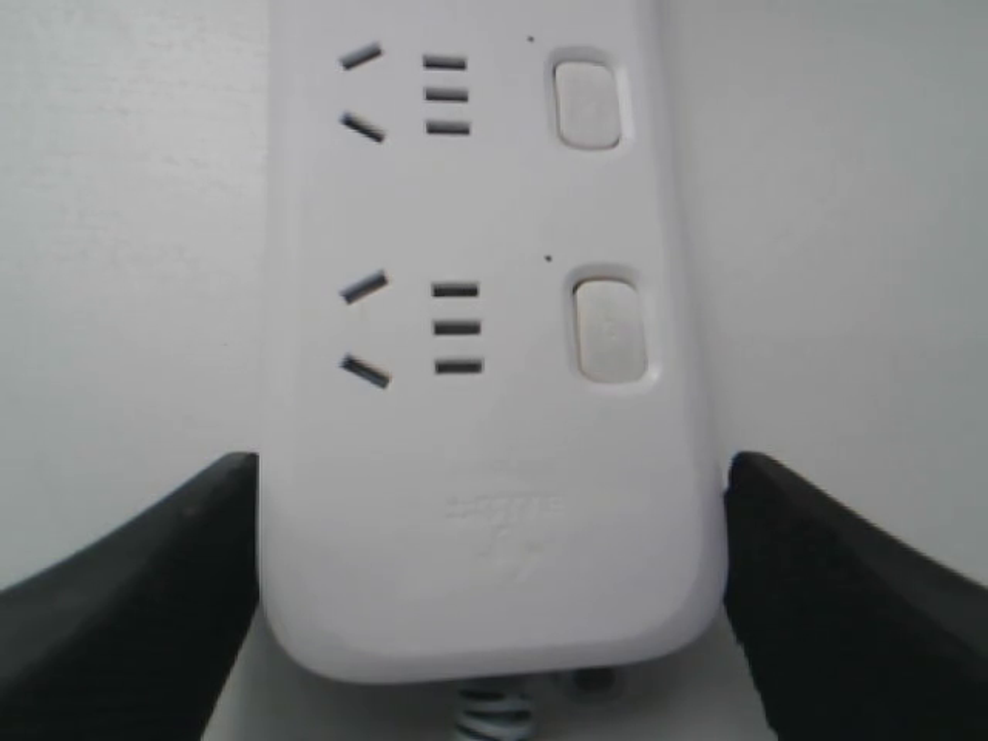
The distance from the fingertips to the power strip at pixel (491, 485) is 1.2 centimetres.
